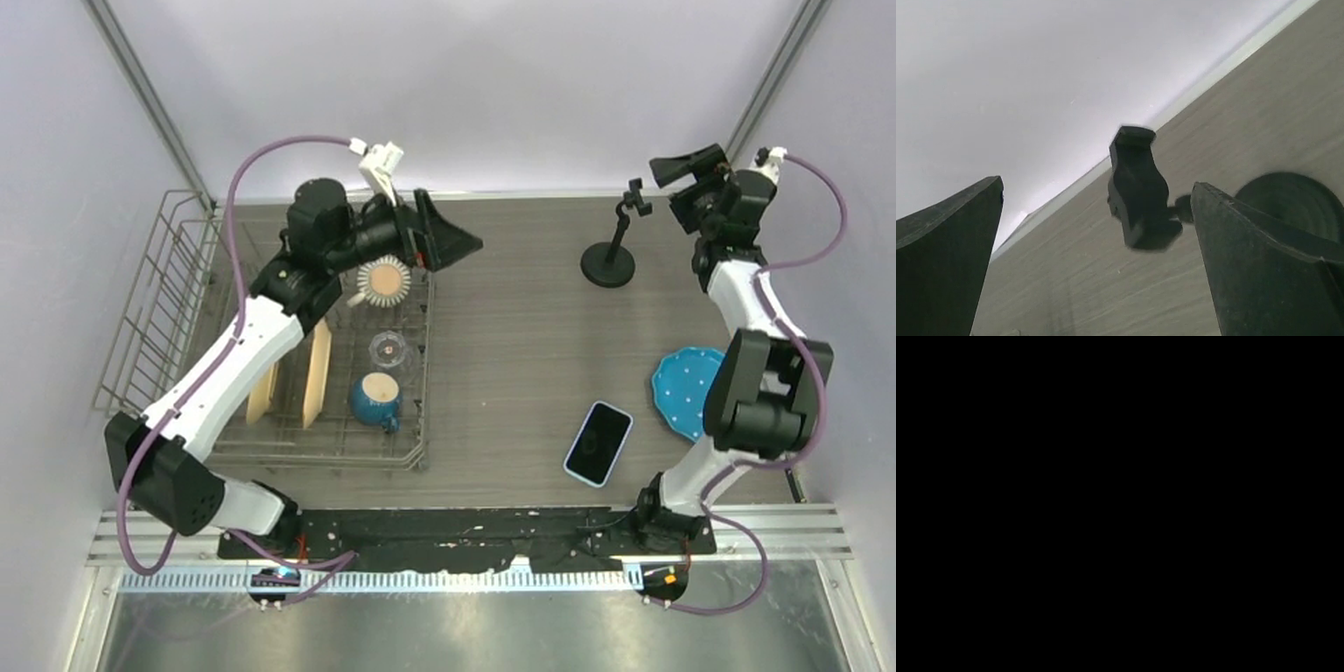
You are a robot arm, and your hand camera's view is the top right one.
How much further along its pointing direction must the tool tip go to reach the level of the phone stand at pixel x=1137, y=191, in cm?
Around 2.5 cm forward.
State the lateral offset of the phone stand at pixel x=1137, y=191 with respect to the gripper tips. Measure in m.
Close to 0.023 m to the right.
